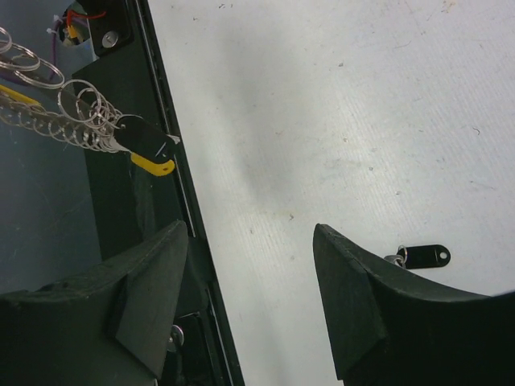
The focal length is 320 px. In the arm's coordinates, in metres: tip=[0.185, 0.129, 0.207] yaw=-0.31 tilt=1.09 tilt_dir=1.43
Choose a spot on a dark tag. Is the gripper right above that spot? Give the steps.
Dark tag: pixel (426, 256)
Spot straight below the gripper: (310, 244)
Error right in the picture ≈ 0.114 m
Error up in the picture ≈ -0.013 m
Picture right, in the arm's axes = (cos(yaw), sin(yaw)) = (cos(-0.31), sin(-0.31)) = (0.952, -0.305)
Picture up, in the arm's axes = (-sin(yaw), cos(yaw)) = (0.305, 0.952)
Move = error right · picture right + error up · picture up = 0.114 · (0.952, -0.305) + (-0.013) · (0.305, 0.952) = (0.105, -0.047) m
Goal = tip + move = (0.185, 0.129) + (0.105, -0.047) = (0.290, 0.082) m
Distance to move = √(0.105² + (-0.047)²) = 0.115 m
Lined up (within 0.02 m)? 0.115 ≥ 0.02, so no
